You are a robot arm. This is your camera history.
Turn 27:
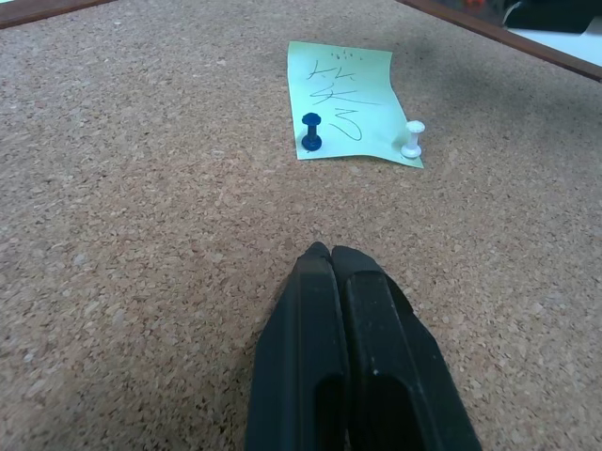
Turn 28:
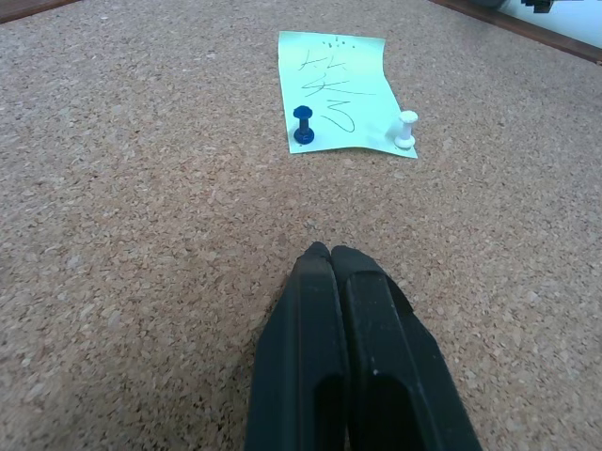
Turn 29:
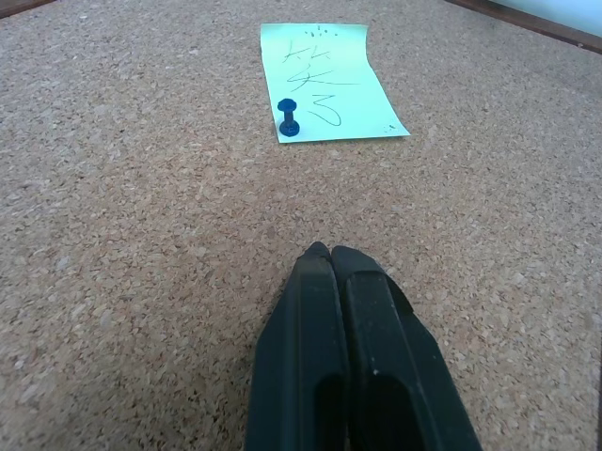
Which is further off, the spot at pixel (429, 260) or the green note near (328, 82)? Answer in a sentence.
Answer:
Depth comparison of the spot at pixel (429, 260) and the green note near (328, 82): the farther is the green note near (328, 82).
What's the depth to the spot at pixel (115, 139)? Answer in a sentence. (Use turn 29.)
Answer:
Relative to the camera, the spot at pixel (115, 139) sits at a depth of 12.6 centimeters.
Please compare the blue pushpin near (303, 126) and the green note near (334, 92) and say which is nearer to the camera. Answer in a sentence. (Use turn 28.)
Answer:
Comparing the blue pushpin near (303, 126) with the green note near (334, 92), the nearer to the camera is the blue pushpin.
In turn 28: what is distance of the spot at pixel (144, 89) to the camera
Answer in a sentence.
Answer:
Seen from the camera, the spot at pixel (144, 89) lies at a depth of 14.5 centimeters.
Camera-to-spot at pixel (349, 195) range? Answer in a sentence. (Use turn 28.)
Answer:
Looking through the camera, the spot at pixel (349, 195) is about 12.5 centimeters away.
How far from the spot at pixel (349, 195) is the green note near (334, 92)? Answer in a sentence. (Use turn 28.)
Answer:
The distance from the green note near (334, 92) to the spot at pixel (349, 195) is 6.0 centimeters.
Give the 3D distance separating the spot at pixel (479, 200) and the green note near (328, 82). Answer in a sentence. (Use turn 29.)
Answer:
The straight-line distance between the spot at pixel (479, 200) and the green note near (328, 82) is 8.2 centimeters.
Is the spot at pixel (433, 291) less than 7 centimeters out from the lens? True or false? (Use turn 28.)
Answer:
False
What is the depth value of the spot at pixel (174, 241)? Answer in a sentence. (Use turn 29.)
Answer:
Seen from the camera, the spot at pixel (174, 241) lies at a depth of 10.5 centimeters.
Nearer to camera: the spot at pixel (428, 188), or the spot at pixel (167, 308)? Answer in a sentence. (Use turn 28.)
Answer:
Between the spot at pixel (428, 188) and the spot at pixel (167, 308), the lens is nearest to the spot at pixel (167, 308).
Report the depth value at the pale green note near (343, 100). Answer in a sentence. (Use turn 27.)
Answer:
Relative to the camera, the pale green note near (343, 100) sits at a depth of 16.4 centimeters.
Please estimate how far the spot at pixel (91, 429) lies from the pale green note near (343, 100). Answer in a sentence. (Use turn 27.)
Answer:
The pale green note near (343, 100) lies at a distance from the spot at pixel (91, 429) of about 14.6 centimeters.
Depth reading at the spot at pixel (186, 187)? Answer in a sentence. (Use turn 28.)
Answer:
The camera depth at the spot at pixel (186, 187) is 11.7 centimeters.
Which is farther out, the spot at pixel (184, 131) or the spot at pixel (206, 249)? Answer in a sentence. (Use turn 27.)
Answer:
Between the spot at pixel (206, 249) and the spot at pixel (184, 131), the one that lies farther from the camera is the spot at pixel (184, 131).
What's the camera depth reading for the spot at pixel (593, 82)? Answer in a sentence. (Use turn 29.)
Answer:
The camera is separated from the spot at pixel (593, 82) by 19.4 centimeters.
